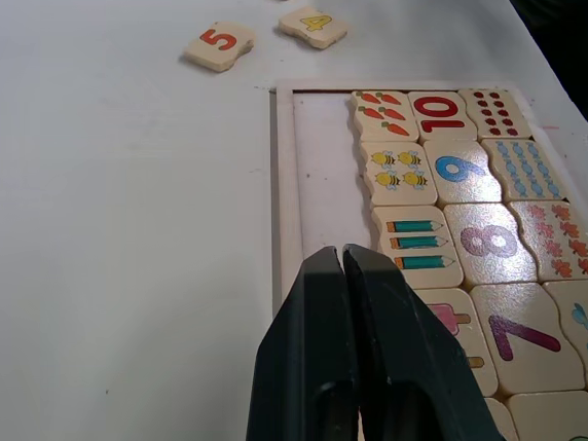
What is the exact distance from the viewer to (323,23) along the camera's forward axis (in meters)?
0.24

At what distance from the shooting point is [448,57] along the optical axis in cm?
23.4

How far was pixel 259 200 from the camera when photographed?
0.549 ft

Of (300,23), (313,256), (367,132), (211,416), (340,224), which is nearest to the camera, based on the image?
(313,256)

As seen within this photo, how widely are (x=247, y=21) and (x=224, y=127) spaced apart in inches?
3.84

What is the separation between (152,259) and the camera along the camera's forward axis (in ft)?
0.49

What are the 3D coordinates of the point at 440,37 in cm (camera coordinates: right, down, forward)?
(9.1, -11.4, 24.6)

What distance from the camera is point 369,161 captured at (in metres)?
0.18

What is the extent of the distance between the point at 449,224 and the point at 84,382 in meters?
0.14

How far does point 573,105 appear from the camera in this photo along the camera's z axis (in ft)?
0.70

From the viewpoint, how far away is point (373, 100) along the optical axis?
0.20 m

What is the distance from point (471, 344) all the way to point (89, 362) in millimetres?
122

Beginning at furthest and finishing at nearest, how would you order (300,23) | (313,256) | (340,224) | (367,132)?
(300,23) > (367,132) > (340,224) > (313,256)

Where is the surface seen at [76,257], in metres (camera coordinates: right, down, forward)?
(-0.080, 0.014, 0.149)

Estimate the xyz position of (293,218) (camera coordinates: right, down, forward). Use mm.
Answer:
(0, -1, 160)

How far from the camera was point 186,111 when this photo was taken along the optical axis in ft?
0.65

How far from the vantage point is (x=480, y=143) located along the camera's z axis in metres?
0.19

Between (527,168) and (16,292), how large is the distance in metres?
0.21

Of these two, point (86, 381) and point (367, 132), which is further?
point (367, 132)

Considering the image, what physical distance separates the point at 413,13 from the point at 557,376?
0.23 m

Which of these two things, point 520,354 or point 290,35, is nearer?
point 520,354

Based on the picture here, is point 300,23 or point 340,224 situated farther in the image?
point 300,23
